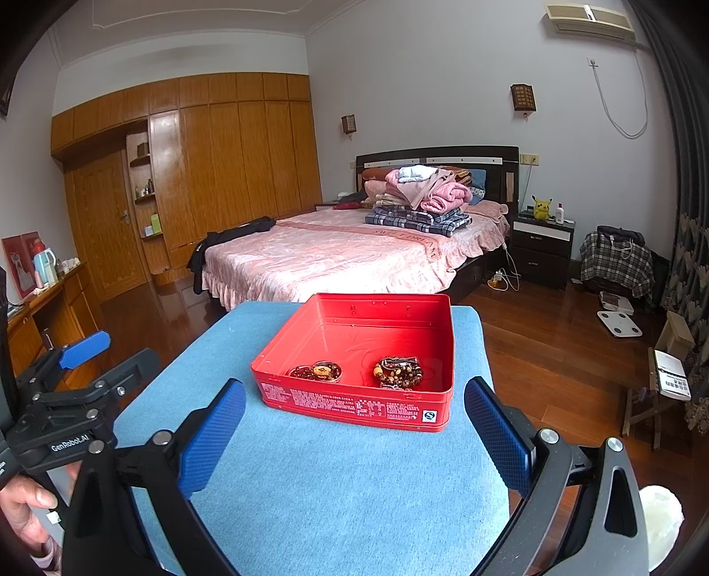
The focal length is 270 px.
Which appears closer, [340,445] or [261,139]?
[340,445]

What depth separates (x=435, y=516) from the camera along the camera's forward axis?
18.8 cm

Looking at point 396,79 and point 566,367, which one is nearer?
point 566,367

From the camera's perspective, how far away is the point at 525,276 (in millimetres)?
1766

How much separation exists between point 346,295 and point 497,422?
43.0 centimetres

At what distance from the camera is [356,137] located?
2.961m

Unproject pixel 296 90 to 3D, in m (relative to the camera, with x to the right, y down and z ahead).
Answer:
(-0.833, -3.044, 2.988)

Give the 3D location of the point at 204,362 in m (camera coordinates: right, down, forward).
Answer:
(-0.283, 0.113, 0.449)

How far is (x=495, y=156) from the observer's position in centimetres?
188.2

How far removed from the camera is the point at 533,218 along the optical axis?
164.6cm

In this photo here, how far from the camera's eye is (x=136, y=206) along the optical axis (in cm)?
232.6

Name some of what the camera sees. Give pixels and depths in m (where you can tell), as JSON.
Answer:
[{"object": "bed", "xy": [346, 257], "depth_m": 1.093}, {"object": "small stool", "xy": [652, 390]}, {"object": "orange pendant", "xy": [320, 371], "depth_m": 0.378}, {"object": "red tin box", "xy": [284, 395], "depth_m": 0.320}, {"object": "scale", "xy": [618, 324]}, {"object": "nightstand", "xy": [543, 248], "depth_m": 1.585}]

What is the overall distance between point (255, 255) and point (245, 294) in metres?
0.240

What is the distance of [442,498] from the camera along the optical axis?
0.671 feet

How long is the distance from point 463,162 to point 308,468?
259.4cm

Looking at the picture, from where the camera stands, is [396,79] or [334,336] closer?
[334,336]

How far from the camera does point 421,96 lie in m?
2.124

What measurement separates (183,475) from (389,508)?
229 mm
